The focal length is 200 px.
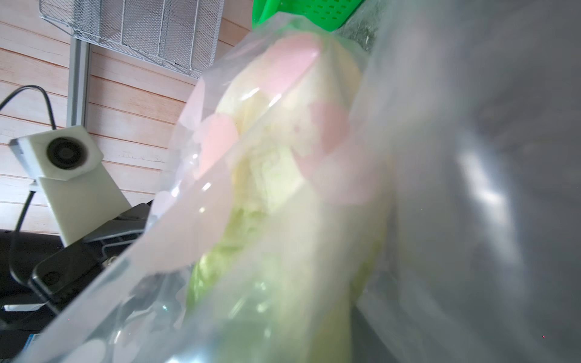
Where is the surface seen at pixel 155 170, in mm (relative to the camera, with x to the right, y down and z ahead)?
(-364, -24, 599)

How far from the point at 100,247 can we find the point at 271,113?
15.7 cm

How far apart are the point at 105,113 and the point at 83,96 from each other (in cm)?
5.1

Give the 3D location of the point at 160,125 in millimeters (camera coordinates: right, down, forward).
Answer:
(-334, -140, 575)

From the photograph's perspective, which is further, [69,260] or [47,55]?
[47,55]

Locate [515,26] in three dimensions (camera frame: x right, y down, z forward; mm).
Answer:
(118, -70, 101)

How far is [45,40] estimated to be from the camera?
1.495 feet

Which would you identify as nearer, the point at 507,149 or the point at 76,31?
the point at 507,149

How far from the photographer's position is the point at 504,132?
99 mm

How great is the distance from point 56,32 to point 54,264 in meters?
0.615

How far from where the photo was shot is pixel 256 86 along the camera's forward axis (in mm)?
58

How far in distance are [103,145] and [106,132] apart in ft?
0.117

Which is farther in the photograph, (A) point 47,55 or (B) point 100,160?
(A) point 47,55

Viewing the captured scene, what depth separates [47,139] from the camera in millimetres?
131

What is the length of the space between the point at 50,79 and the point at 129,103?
156 mm

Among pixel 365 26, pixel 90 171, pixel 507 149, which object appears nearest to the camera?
pixel 507 149

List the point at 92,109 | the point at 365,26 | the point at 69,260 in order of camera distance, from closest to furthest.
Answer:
the point at 69,260 < the point at 365,26 < the point at 92,109

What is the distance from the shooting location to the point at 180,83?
56.4 cm

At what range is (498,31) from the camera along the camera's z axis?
4.19 inches

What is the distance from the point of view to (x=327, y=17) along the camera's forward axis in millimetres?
233

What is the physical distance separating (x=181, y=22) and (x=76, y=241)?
0.551 metres

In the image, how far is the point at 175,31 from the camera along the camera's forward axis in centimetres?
49.8

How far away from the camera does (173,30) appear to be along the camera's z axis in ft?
1.630
